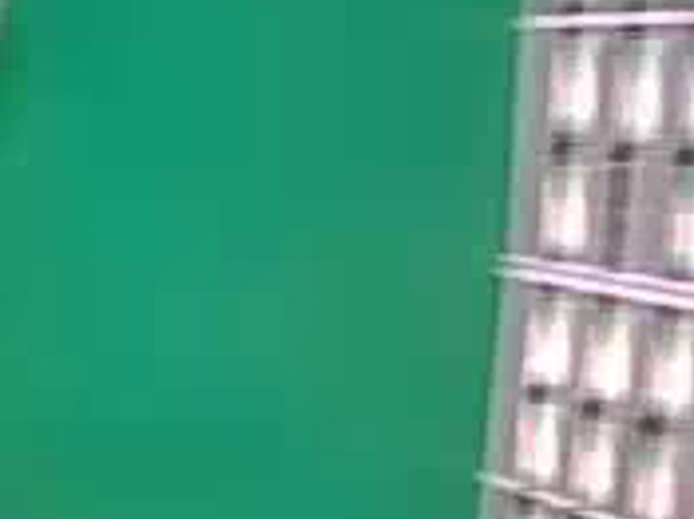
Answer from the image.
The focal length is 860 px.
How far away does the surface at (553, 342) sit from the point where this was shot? roughly 0.597 metres
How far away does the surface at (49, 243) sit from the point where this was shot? roughly 0.335 metres
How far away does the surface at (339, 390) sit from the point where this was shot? roughly 0.487 metres
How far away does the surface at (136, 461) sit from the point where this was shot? roughly 0.380 metres
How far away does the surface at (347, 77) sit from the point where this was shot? roughly 0.458 metres
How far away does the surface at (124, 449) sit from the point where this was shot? roughly 0.374 metres
